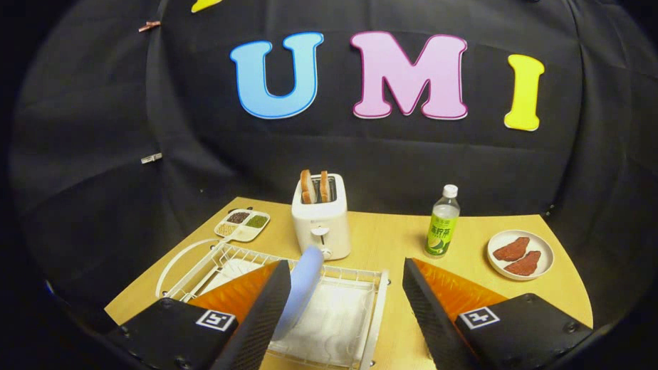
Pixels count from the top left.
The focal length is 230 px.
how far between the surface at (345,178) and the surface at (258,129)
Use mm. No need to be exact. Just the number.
351

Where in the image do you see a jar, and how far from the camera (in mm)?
not in frame

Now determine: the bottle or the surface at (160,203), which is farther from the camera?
surface at (160,203)

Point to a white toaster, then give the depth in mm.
(321,223), 483 millimetres

